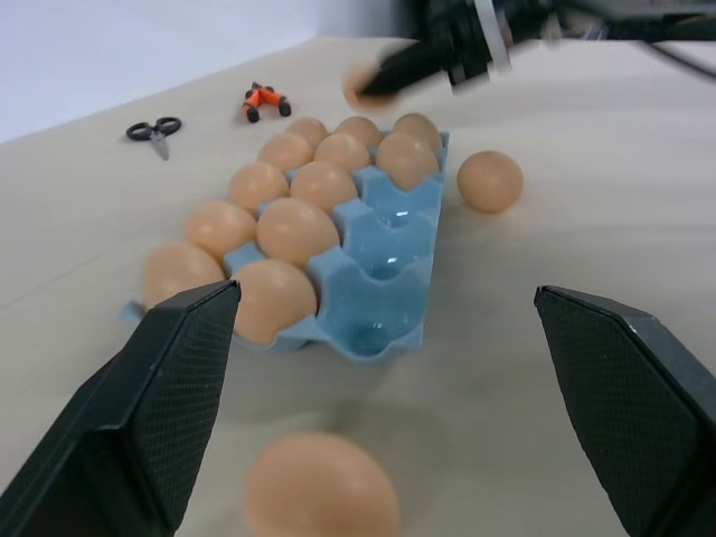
[request] Camera-to-point at (470, 184) range? Give it in centimeters. Leave out the unit.
[reply] 32.3
[request] How far off is the point at (395, 309) from whoever took this picture? Give it in centimeters. Leave out the unit.
[reply] 21.1
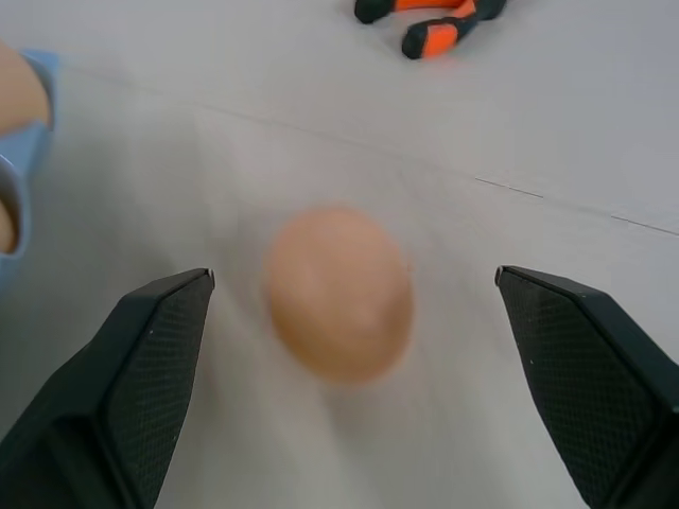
[request] Camera-to-point at (355, 138) range? Give it in centimeters. Leave out the unit.
[reply] 15.9
[request] How far off is the point at (326, 474) from whoever took this picture? Give it in centimeters. Leave out the unit.
[reply] 10.4
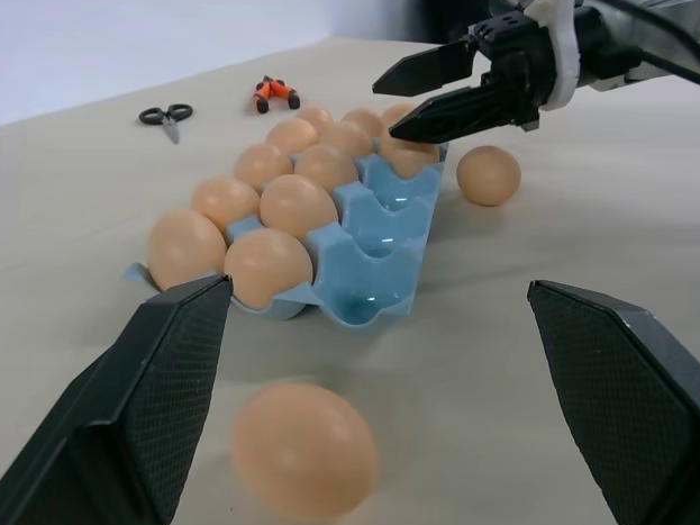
[request] Camera-to-point at (335, 514) range? Give it in centimeters. Leave out the unit.
[reply] 13.7
[request] How far off is the point at (670, 404) from whoever took this picture? Give it in centimeters. Leave out the unit.
[reply] 6.0
